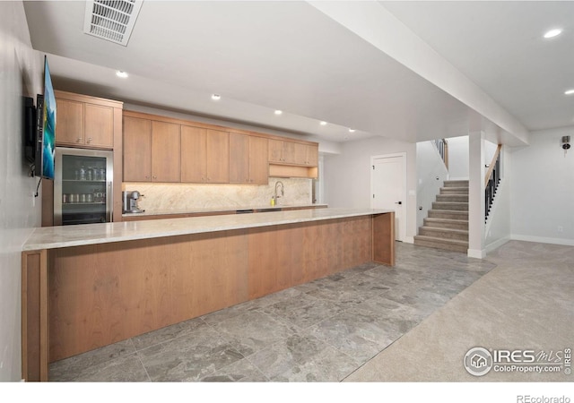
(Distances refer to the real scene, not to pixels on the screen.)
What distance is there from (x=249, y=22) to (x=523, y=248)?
6.49 metres

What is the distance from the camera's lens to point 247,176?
538 cm

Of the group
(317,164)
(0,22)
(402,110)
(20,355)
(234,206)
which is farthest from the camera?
(317,164)

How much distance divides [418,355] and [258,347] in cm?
113

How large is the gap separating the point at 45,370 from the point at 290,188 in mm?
5411

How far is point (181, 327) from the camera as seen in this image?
228cm

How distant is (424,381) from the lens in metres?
1.64

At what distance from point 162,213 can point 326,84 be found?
2.95 m

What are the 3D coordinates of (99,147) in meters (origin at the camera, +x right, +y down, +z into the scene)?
(-2.46, -0.71, 3.54)

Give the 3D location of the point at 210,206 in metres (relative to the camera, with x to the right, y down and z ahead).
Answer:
(-1.47, 0.09, 5.19)

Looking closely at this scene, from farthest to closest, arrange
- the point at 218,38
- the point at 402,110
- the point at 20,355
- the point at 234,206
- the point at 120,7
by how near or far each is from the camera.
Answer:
the point at 234,206
the point at 402,110
the point at 218,38
the point at 120,7
the point at 20,355

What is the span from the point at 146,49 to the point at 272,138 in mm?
3766

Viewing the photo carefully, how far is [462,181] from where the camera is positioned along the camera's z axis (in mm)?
6965

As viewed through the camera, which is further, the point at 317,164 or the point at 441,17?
the point at 317,164

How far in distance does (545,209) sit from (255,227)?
6672 millimetres

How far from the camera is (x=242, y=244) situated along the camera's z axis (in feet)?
9.11

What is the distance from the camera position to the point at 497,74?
120 inches

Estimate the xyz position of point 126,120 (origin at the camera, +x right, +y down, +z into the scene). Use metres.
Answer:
(-2.34, -1.19, 3.97)

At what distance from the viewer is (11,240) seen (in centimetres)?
120

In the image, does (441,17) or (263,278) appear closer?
(441,17)

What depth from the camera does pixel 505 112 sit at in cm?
440

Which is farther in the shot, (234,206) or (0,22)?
(234,206)

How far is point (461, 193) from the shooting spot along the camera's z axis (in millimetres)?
6586
